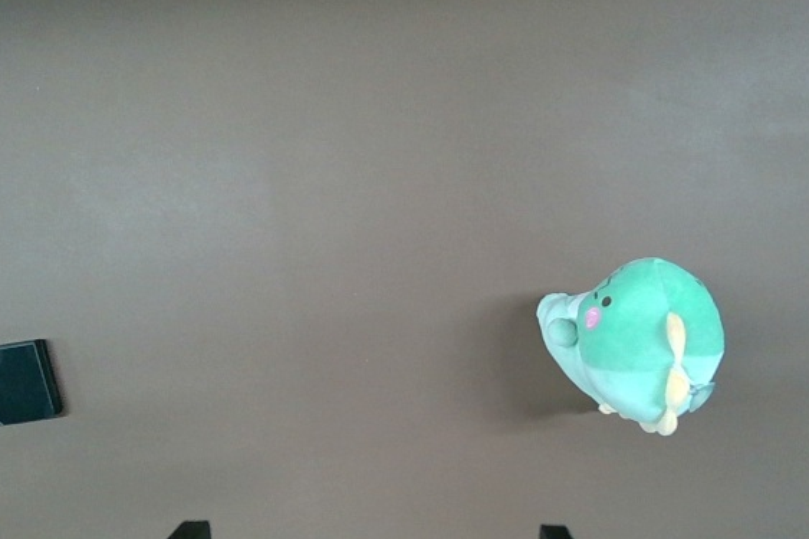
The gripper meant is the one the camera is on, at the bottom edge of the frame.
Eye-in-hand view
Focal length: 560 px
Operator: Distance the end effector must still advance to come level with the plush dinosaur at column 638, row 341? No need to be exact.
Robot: Something like 0.23 metres.
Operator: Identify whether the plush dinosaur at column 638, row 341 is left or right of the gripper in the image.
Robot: Confirmed: right.
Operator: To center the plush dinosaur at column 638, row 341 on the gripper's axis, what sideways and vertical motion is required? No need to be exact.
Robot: It's 0.17 metres to the right and 0.03 metres up in the gripper's frame.
